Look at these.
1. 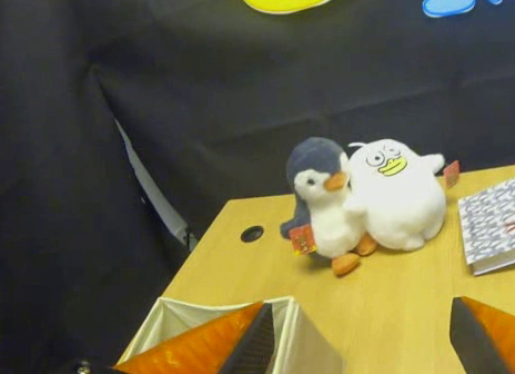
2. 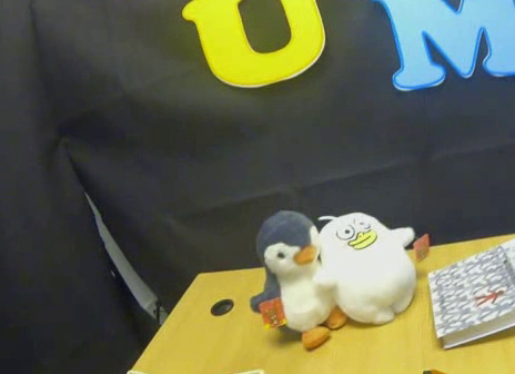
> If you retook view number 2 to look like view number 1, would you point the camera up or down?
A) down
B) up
A
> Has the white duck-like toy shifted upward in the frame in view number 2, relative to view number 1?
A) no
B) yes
A
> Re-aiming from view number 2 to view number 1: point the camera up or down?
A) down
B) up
A
